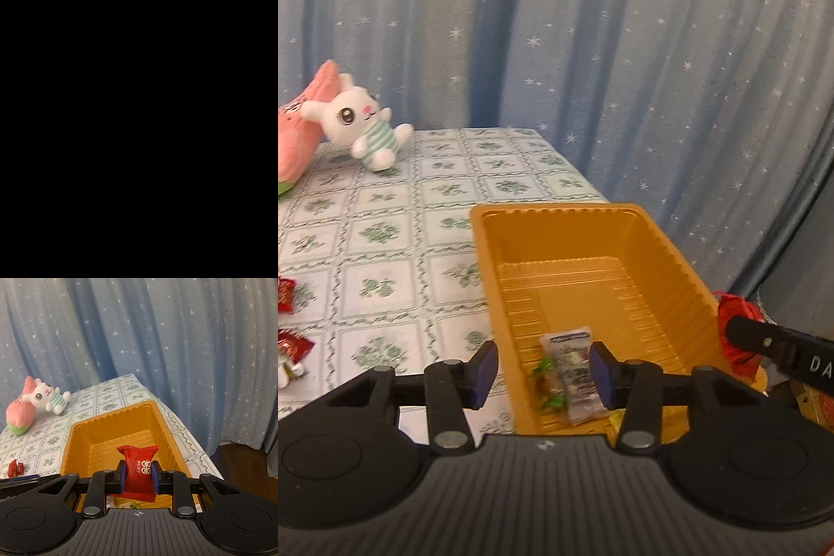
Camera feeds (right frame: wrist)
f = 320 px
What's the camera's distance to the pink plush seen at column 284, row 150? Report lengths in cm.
Roughly 29.7 cm.

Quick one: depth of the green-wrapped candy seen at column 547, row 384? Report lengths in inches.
Roughly 9.6 in.

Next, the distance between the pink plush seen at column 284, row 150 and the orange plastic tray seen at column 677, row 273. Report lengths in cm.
Roughly 53.8 cm.

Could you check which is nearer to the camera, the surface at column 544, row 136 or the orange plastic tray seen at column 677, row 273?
The orange plastic tray seen at column 677, row 273.

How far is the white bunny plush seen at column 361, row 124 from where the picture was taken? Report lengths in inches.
Roughly 15.2 in.

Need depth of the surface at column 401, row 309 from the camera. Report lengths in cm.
Roughly 28.7 cm.

